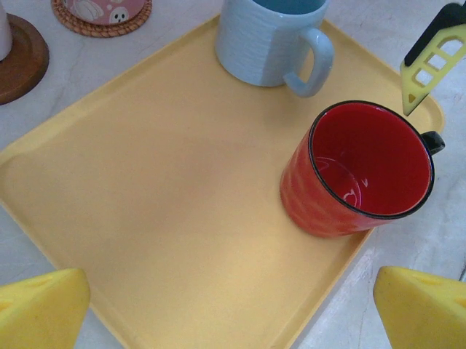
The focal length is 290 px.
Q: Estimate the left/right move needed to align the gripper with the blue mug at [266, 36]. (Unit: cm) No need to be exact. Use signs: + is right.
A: 3
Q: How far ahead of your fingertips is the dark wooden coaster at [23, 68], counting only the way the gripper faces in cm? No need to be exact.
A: 22
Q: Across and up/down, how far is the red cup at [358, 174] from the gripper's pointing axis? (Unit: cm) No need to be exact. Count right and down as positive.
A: 12, 4
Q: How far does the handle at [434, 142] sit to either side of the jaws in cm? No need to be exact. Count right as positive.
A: 15
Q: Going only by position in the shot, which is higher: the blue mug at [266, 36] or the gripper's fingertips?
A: the blue mug at [266, 36]
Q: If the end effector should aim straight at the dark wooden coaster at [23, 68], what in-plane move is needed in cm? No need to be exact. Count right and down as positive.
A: -19, -5
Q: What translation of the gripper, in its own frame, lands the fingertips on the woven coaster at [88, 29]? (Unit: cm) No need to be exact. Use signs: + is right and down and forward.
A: -15, -8, 27
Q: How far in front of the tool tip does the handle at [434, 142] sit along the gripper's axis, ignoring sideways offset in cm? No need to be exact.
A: 13
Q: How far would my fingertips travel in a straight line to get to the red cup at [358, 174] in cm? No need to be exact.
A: 21
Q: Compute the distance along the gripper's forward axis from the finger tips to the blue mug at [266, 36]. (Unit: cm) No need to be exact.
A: 21
